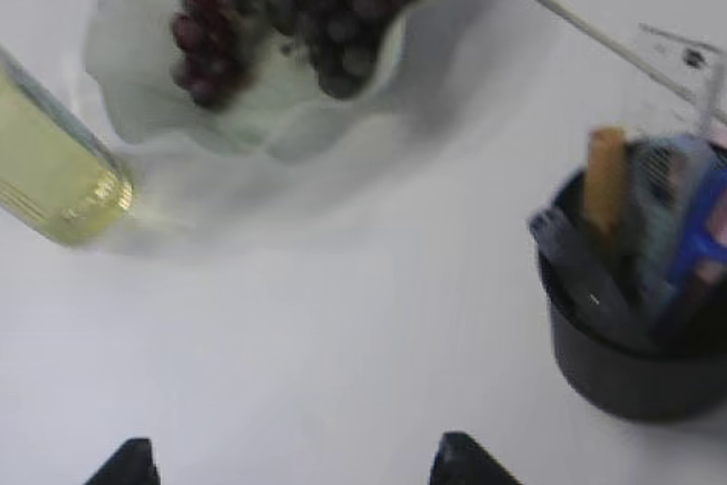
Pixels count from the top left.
[request] Someone named the side of the scissors near column 724, row 213 that the grapes near column 294, row 8 is on and got it right. Which side did they name, left or right?
[reply] Left.
[request] Which way does the ruler near column 675, row 69 slide in the picture if it's pulled toward the grapes near column 294, row 8, left or right?
[reply] Left.
[request] If the gripper's lateral error is its position minus the scissors near column 724, row 213's, with leftward positive in the camera view, is that error positive or negative?
[reply] Positive.
[request] If only the ruler near column 675, row 69 can be moved, which way, right or left, should it go in the camera image to line up with the gripper?
[reply] Left.
[request] When painting this scene from back to front, would the grapes near column 294, row 8 be painted after the orange stick near column 605, row 169?
[reply] No.
[request] By the rule that equal-sized things look smaller with distance, which of two equal-sized objects at these positions would seem smallest, the ruler near column 675, row 69 or the grapes near column 294, row 8?
[reply] The grapes.
